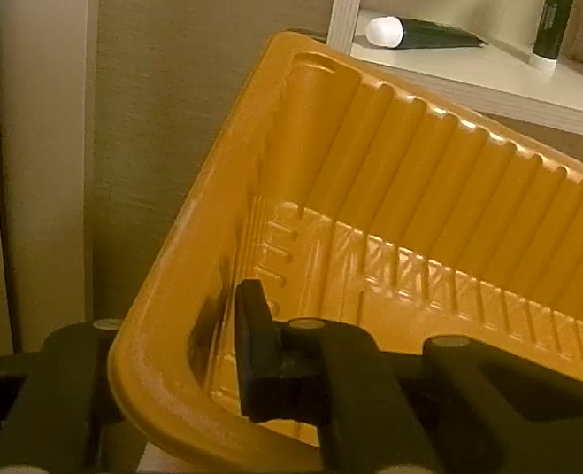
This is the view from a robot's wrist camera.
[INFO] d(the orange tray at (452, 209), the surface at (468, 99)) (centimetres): 6
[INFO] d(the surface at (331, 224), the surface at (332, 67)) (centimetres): 7
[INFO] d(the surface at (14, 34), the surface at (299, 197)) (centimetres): 23
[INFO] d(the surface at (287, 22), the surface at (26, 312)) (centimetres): 32
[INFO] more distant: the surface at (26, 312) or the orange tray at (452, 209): surface at (26, 312)
